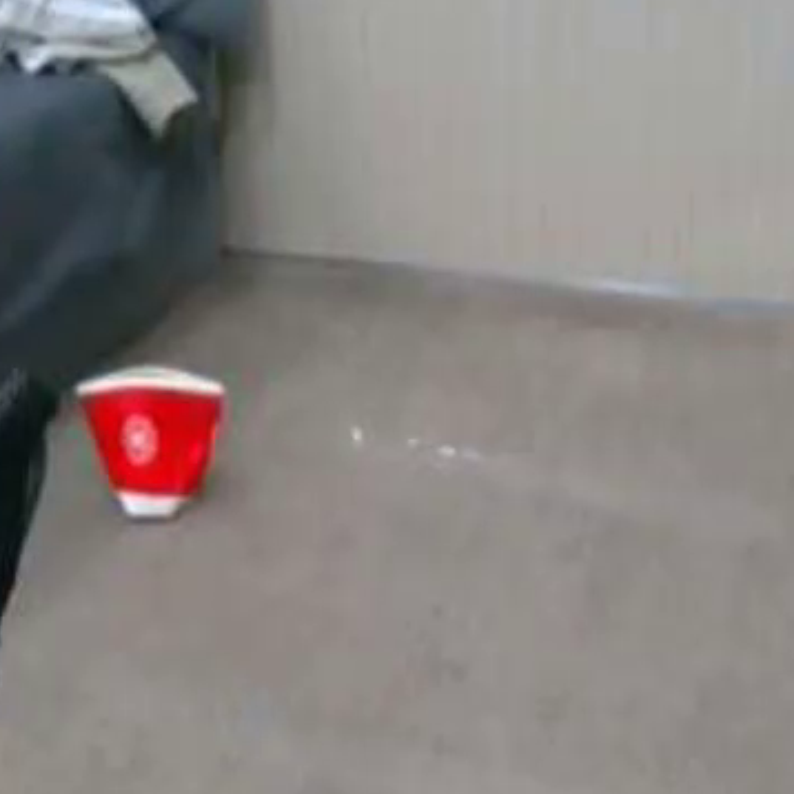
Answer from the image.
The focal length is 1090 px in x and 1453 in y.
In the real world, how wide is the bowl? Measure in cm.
Approximately 13.1cm
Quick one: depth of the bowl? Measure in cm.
Approximately 110.6cm
